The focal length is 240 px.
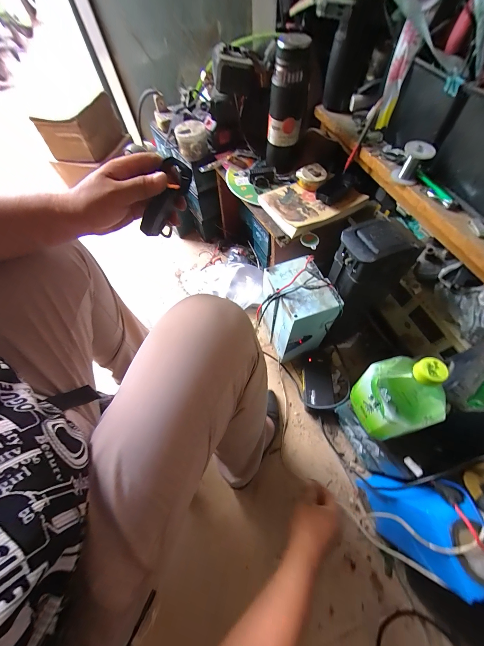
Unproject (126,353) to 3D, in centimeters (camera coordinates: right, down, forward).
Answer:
(-25.4, 6.9, 52.3)

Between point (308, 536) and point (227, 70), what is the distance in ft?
2.995

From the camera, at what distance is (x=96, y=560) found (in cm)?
21.5

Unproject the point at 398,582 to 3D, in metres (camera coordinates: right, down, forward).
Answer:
(0.322, 0.532, 0.478)

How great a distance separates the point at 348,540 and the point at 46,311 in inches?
28.96

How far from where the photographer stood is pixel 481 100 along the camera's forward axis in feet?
1.210

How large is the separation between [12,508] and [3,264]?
316 millimetres

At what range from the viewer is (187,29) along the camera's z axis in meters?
0.772

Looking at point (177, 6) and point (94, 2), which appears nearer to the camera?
point (177, 6)

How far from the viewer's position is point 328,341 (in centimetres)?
78.7

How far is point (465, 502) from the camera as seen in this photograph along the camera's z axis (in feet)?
1.057

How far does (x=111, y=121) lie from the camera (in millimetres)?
1058

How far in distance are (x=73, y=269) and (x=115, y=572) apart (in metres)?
0.382

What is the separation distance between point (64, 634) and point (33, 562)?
160 millimetres

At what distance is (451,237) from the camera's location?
16.46 inches

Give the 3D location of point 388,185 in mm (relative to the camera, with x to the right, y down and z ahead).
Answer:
(308, -286, 500)

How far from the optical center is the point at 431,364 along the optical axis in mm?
281

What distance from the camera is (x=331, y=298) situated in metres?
0.495

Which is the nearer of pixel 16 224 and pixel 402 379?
pixel 16 224

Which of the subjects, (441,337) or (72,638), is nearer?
(72,638)

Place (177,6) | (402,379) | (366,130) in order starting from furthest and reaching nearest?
1. (177,6)
2. (366,130)
3. (402,379)

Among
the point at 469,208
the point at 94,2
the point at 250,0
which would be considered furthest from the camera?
the point at 94,2

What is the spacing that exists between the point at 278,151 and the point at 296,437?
746 mm
